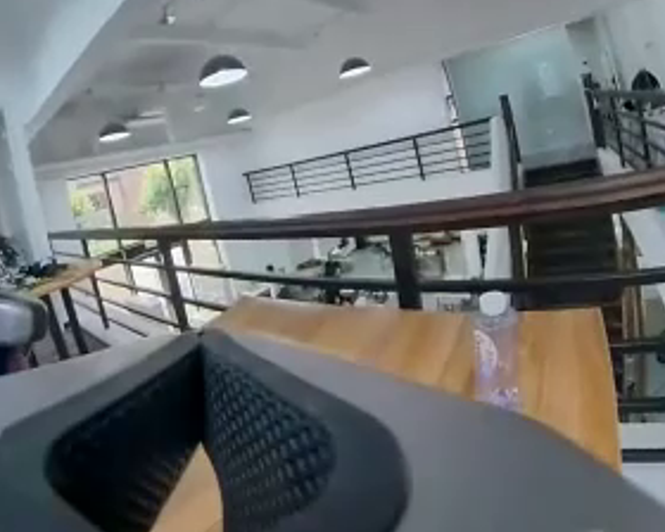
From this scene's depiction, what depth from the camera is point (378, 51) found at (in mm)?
5251

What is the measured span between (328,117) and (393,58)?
1491 millimetres

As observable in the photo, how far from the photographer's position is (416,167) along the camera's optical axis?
18.254ft

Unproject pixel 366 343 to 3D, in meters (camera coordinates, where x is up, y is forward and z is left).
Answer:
(-0.164, 0.816, -0.075)

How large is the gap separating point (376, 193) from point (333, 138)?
1.233 m

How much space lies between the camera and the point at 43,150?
3738mm

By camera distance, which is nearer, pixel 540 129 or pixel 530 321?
pixel 530 321

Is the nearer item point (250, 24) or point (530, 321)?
point (530, 321)

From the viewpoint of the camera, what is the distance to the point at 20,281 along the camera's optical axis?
155.2 centimetres

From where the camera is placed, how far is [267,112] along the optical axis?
654.2 centimetres

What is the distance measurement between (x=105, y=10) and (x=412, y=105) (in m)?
5.068

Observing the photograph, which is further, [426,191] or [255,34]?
[426,191]

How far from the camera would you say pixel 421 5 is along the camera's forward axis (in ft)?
15.081

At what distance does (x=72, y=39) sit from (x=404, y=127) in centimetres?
502.2

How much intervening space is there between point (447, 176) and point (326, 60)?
2741 mm

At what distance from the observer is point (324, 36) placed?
17.065ft

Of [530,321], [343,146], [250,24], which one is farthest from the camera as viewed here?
[343,146]

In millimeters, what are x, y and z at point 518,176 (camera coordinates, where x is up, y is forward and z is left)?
(1013, 4585, -2423)

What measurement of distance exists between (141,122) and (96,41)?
3630 mm

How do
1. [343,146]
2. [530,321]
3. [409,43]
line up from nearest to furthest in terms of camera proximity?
[530,321] → [409,43] → [343,146]

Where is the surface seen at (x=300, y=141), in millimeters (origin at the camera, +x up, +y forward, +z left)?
(2274, 6414, 520)

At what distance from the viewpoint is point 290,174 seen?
6.649m

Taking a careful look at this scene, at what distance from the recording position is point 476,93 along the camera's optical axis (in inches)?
213.95
